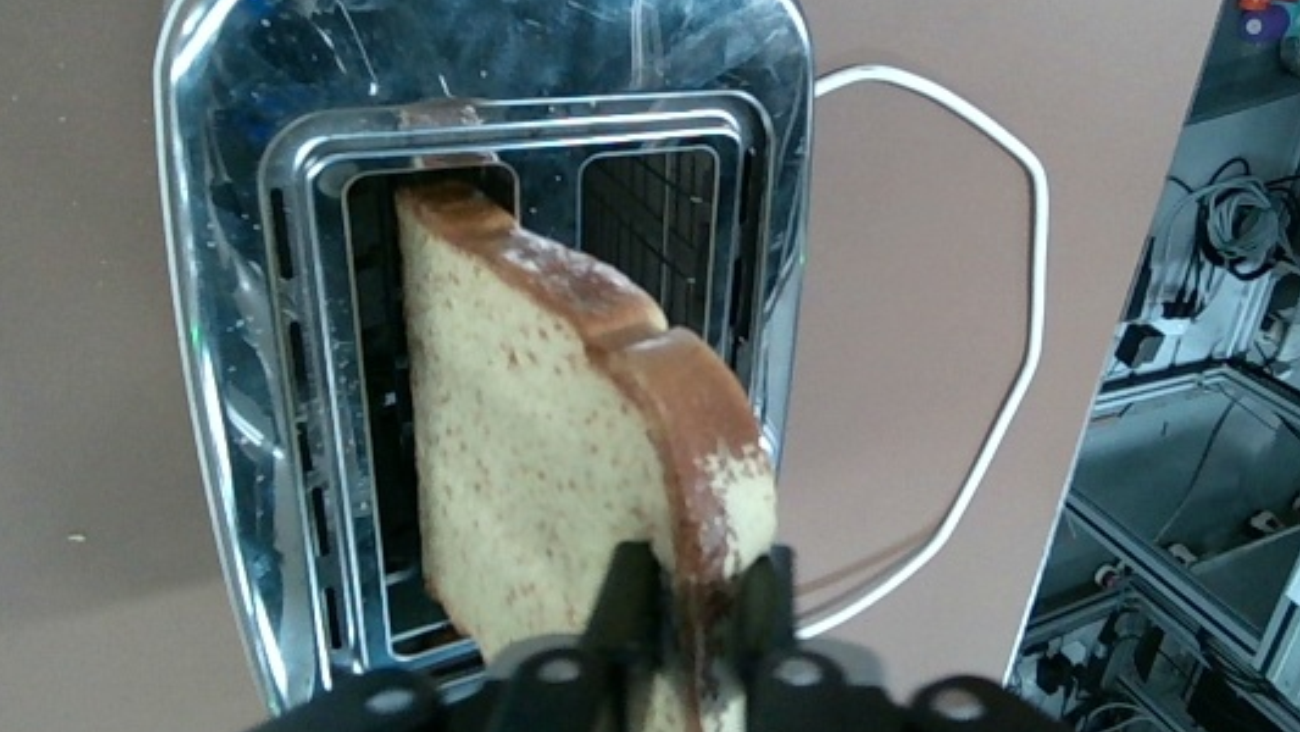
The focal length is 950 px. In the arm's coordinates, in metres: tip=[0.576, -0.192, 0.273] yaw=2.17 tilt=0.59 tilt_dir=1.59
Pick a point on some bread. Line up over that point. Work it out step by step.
Bread: at (557, 477)
Going straight down, the gripper lands at: (403, 162)
Gap right in the picture ~ -0.015 m, ignoring height (the point only appears right of the landing spot because of the viewpoint)
Gap up in the picture ~ 0.010 m, ignoring height (the point only appears below the landing spot because of the viewpoint)
Picture right, in the arm's axes = (cos(yaw), sin(yaw)) = (cos(2.17), sin(2.17)) = (-0.564, 0.826)
Picture up, in the arm's axes = (-sin(yaw), cos(yaw)) = (-0.826, -0.564)
Move = gap right * picture right + gap up * picture up = -0.015 * (-0.564, 0.826) + 0.010 * (-0.826, -0.564) = (0.000, -0.018) m
New position = tip + move = (0.576, -0.192) + (0.000, -0.018) = (0.576, -0.210) m
Distance to move = sqrt(0.000**2 + (-0.018)**2) = 0.018 m
Lined up already (within 0.02 m)? 0.018 < 0.02, so yes
